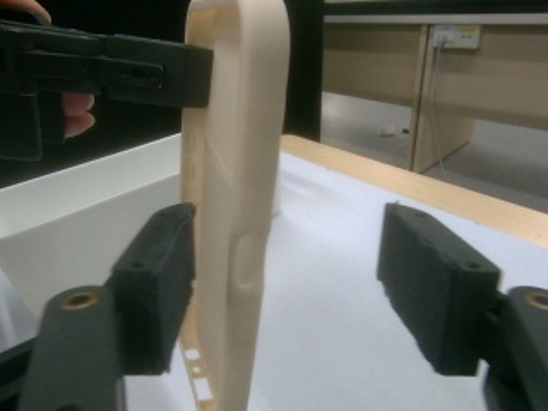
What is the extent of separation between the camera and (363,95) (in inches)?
72.46

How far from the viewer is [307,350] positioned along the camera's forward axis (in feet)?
0.904

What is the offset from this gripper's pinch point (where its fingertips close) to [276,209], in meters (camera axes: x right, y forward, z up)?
(0.000, 0.319, 0.002)

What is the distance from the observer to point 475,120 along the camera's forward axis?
2.142 metres

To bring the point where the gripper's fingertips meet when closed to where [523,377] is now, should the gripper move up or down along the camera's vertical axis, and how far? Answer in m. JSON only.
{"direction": "down", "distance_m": 0.019}

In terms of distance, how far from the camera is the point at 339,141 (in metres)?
2.302

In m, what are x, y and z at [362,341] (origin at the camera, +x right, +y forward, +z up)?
(0.065, 0.280, -0.101)

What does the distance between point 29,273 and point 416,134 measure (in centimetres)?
173.1

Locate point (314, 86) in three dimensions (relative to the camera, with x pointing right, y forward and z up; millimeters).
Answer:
(150, 1409, 448)

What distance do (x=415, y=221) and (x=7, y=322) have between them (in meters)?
0.363

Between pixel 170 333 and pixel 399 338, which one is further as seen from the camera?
pixel 399 338

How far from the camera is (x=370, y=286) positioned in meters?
0.327

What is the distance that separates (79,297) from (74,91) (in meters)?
0.093

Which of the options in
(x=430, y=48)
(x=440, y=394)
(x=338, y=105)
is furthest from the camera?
(x=338, y=105)

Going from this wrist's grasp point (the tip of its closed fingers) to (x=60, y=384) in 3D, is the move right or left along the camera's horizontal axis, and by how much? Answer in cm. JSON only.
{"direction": "left", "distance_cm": 3.2}

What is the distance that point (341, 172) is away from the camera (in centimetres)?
54.9

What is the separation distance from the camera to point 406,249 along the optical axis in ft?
0.290

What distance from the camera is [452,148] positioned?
1.995m

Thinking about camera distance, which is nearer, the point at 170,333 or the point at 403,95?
the point at 170,333

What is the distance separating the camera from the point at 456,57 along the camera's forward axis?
150.0cm

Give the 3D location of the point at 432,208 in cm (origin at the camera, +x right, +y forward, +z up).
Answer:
(17.9, 43.1, -0.3)

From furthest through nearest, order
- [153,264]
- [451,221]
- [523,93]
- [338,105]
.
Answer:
[338,105] → [523,93] → [451,221] → [153,264]

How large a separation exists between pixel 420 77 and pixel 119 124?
50.16 inches

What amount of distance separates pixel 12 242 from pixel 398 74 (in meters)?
1.713

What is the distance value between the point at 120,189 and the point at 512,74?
153.2 centimetres

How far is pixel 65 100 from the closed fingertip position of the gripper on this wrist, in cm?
12.3
